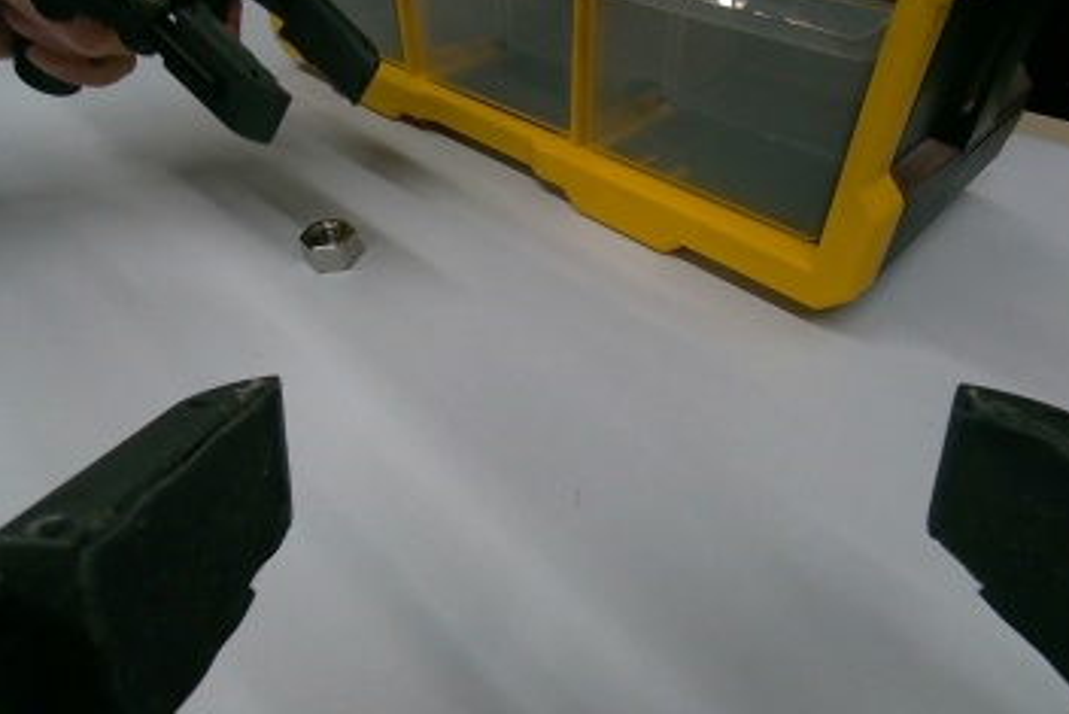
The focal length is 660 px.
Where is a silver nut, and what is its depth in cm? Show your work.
Position in the image: (332, 238)
Edges: (311, 226), (352, 267)
Apparent size = √((352 - 311)² + (267 - 226)²) = 58 px
True size ≈ 2.5 cm
Depth = focal length × true size / apparent size = 660 × 2.5 / 58 = 28.4 cm
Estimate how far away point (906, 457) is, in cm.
19.7
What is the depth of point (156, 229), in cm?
29.9
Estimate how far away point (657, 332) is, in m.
0.240
